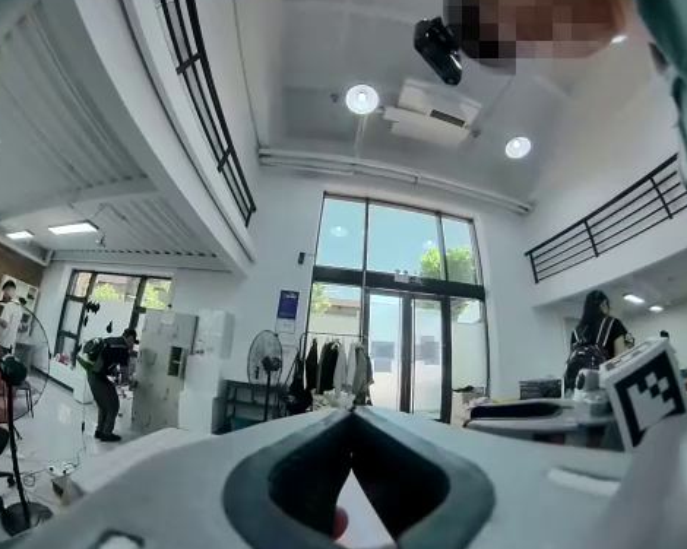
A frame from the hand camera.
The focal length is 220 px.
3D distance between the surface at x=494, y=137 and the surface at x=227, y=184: 5.19 m
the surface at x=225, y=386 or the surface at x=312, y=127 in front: the surface at x=225, y=386
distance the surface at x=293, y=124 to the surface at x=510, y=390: 6.86 m
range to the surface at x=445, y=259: 4.30 m
